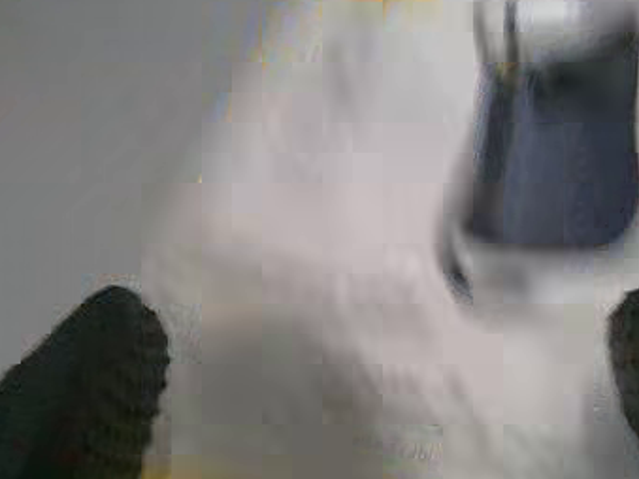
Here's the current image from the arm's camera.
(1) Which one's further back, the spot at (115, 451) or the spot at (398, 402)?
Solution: Probably the spot at (398, 402).
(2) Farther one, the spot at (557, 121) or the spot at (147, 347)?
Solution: The spot at (557, 121) is the farther one.
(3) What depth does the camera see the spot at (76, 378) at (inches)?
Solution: I'd estimate 3.1 inches.
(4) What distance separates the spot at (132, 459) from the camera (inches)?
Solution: The camera is 3.4 inches from the spot at (132, 459).
